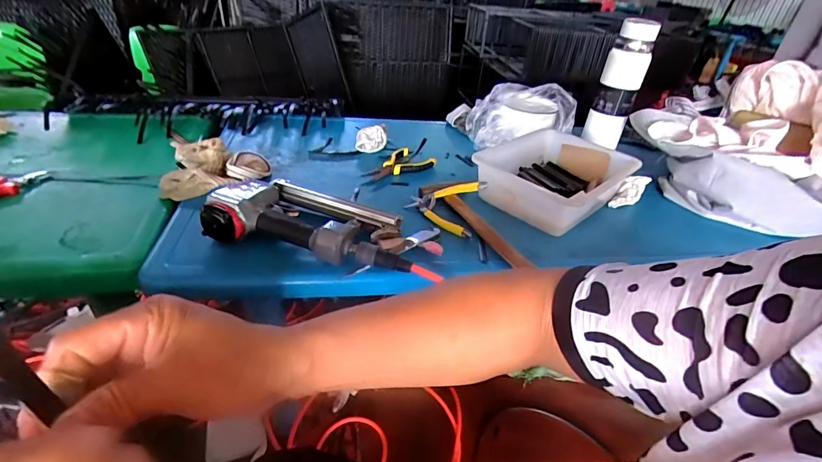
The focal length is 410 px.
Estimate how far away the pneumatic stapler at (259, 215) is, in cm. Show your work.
Edges: (200, 220), (411, 262)
Real size across the line of sight ≈ 30.6 cm
Apparent size = √((411 − 200)² + (262 − 220)²) = 215 px
Distance = focal length × real size / apparent size = 410 × 30.6 / 215 = 58.4 cm
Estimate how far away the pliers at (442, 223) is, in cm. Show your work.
Edges: (405, 206), (486, 183)
Real size across the line of sight ≈ 13.8 cm
Apparent size = √((486 − 405)² + (206 − 183)²) = 84 px
Distance = focal length × real size / apparent size = 410 × 13.8 / 84 = 67.4 cm
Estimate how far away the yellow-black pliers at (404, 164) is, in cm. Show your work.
Edges: (364, 182), (435, 165)
Real size across the line of sight ≈ 13.9 cm
Apparent size = √((435 − 364)² + (182 − 165)²) = 73 px
Distance = focal length × real size / apparent size = 410 × 13.9 / 73 = 78.1 cm
